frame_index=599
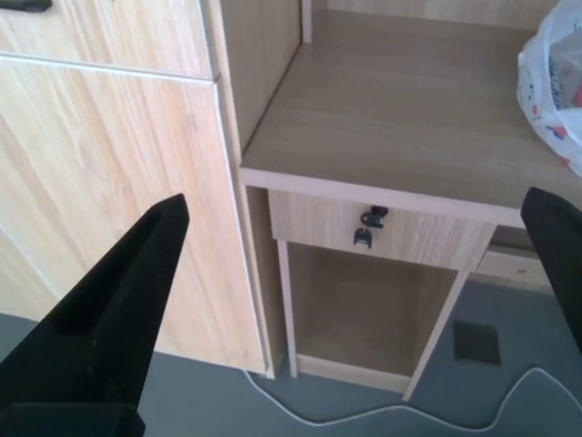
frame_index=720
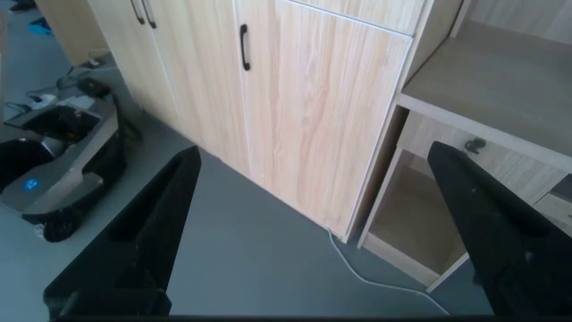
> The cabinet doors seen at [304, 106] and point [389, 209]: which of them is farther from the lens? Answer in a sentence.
Point [389, 209] is further away.
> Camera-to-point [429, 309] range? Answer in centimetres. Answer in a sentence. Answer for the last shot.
Point [429, 309] sits about 93.9 centimetres away.
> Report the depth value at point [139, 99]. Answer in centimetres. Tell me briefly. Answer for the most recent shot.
Estimated at 129.7 centimetres.
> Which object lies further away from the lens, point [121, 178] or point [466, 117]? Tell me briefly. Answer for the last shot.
Probably point [121, 178].
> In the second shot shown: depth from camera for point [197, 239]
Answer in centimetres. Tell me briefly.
Close to 104.2 centimetres.
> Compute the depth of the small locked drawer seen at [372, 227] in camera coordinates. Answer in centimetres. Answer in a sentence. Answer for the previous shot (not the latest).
It's about 58.4 centimetres away.
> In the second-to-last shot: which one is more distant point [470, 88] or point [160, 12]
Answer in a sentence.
Point [470, 88] is the farther one.
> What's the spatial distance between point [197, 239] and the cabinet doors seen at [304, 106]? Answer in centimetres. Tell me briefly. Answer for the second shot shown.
~62.9 centimetres
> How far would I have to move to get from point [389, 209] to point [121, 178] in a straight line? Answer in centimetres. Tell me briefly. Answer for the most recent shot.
103.1 centimetres or so.
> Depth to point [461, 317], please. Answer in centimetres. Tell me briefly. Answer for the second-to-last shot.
111.4 centimetres or so.
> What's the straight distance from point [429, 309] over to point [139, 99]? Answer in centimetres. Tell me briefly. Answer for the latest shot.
Roughly 138.0 centimetres.
